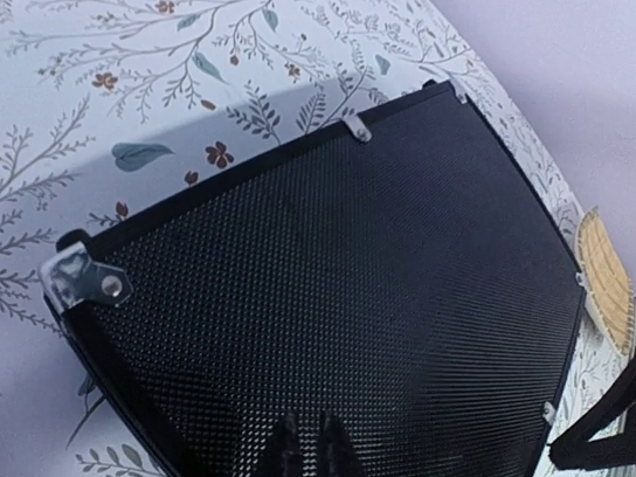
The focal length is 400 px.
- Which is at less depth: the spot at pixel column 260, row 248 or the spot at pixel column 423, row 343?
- The spot at pixel column 260, row 248.
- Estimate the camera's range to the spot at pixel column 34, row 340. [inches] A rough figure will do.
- 5 inches.
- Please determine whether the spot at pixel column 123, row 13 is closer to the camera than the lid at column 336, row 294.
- No.
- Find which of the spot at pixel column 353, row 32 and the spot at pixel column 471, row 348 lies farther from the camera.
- The spot at pixel column 353, row 32.
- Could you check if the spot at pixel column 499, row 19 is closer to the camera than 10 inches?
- No.
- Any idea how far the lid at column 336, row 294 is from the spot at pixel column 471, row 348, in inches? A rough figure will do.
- 3 inches.
